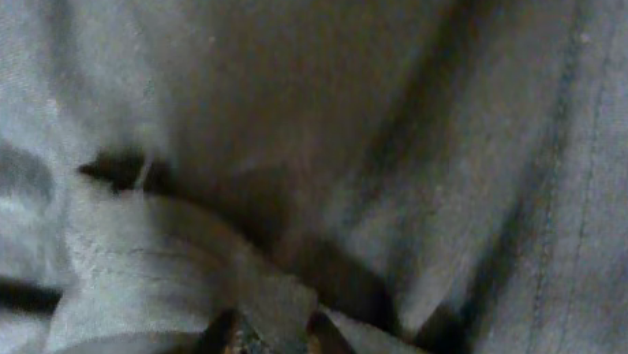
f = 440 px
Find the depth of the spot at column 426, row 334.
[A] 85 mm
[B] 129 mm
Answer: [B] 129 mm
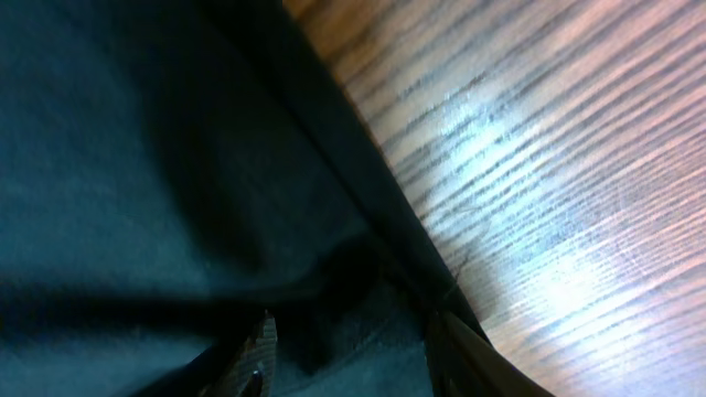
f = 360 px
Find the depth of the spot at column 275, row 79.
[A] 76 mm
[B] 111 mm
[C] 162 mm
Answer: [A] 76 mm
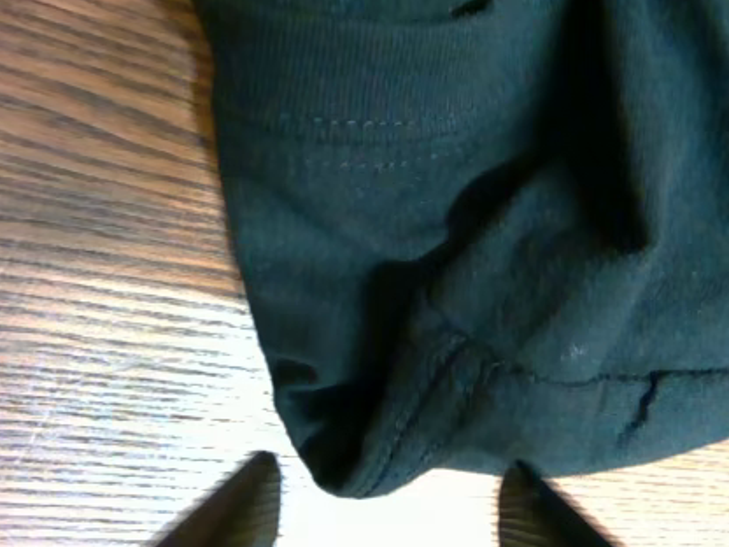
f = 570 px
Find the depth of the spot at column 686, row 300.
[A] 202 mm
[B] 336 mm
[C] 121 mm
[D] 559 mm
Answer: [C] 121 mm
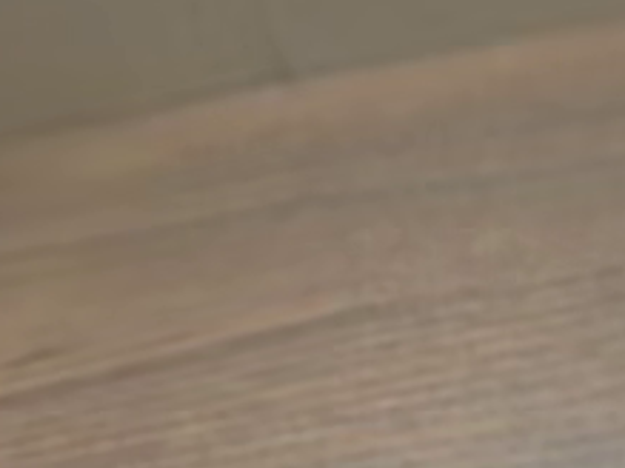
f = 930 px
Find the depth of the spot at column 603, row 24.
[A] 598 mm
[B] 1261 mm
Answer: [A] 598 mm
